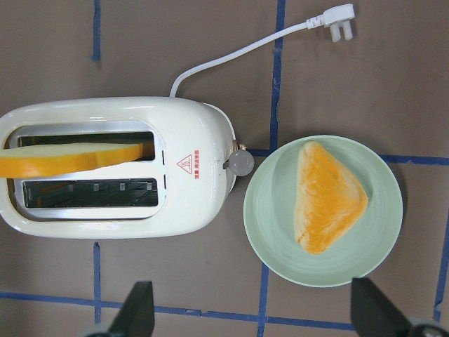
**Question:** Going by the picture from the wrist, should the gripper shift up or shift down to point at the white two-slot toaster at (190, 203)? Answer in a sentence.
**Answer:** Head up to aim at the white two-slot toaster at (190, 203).

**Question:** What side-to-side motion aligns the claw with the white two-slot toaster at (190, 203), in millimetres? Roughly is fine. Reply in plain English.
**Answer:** For the white two-slot toaster at (190, 203): 44 mm to the left.

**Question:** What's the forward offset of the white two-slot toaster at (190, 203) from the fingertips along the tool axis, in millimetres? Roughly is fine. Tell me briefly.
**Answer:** About 132 mm along the axis.

